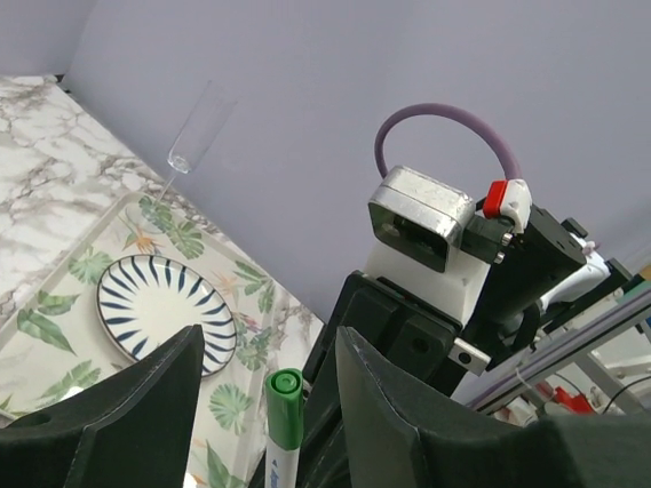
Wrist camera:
Tell me how far it is between the green cap at [283, 385] and the striped plate at [151, 296].
Answer:
50.8 centimetres
Any idea how wide the green cap is?
Answer:
1.1 centimetres
At what distance from the camera does the green cap appear?
Answer:
13.9 centimetres
What's the distance to the striped plate from the camera position?
Answer:
61.2 centimetres
Estimate the camera's range to the leaf-patterned tray.
Answer:
48.1 centimetres
